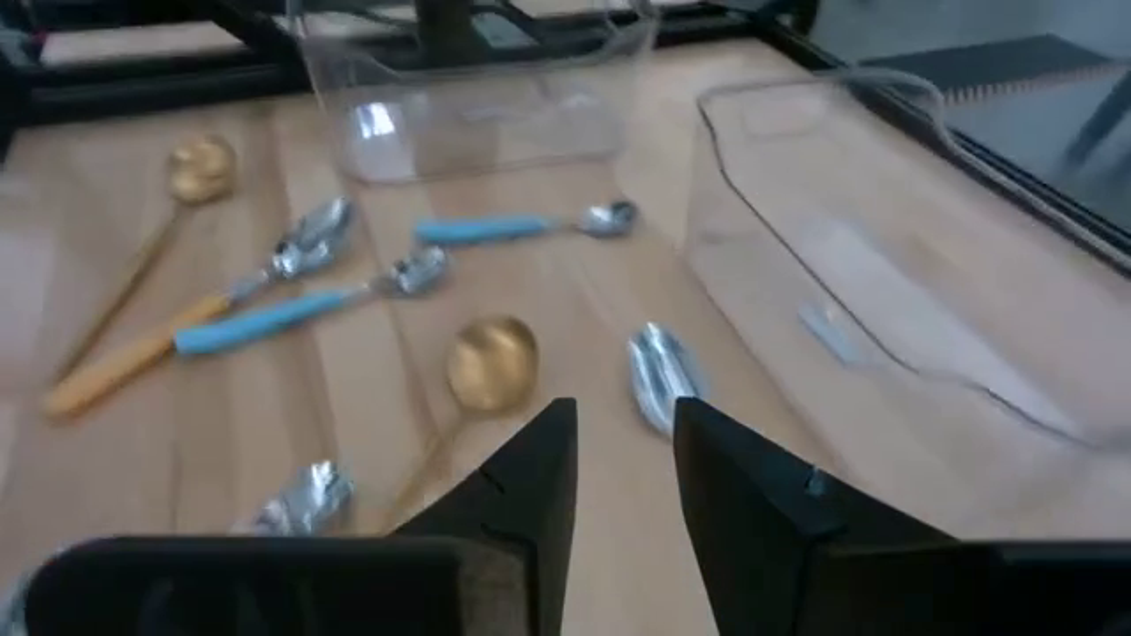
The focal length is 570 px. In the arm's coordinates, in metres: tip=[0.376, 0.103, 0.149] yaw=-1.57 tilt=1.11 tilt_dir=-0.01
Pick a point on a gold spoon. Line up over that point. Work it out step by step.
Gold spoon: pixel (492, 354)
Where the gripper would land: below the image
Gap right in the image ≈ -0.049 m
Gap up in the image ≈ 0.127 m
Image right, in the arm's axes = (cos(yaw), sin(yaw)) = (cos(-1.57), sin(-1.57)) = (0.001, -1.000)
Image up, in the arm's axes = (-sin(yaw), cos(yaw)) = (1.000, 0.001)
Move = gap right · image right + gap up · image up = -0.049 · (0.001, -1.000) + 0.127 · (1.000, 0.001) = (0.127, 0.049) m
Goal = tip + move = (0.376, 0.103) + (0.127, 0.049) = (0.503, 0.152) m
Length of the move = √(0.127² + 0.049²) = 0.136 m
Lined up already (within 0.02 m)? 0.136 ≥ 0.02, so no
